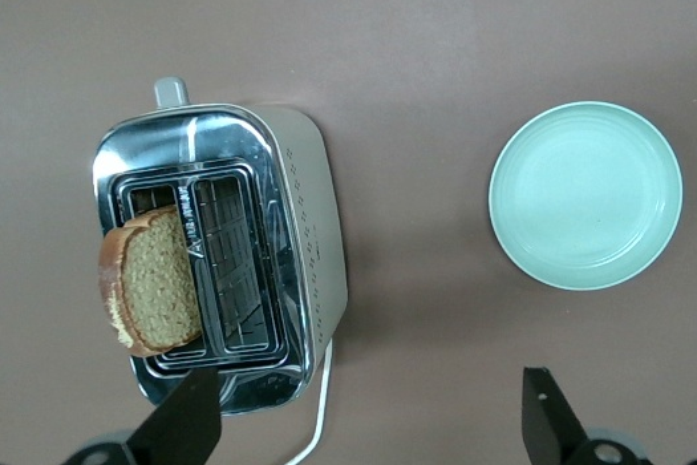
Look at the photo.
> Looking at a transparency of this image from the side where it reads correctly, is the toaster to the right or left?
Left
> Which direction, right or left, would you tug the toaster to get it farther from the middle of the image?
Left
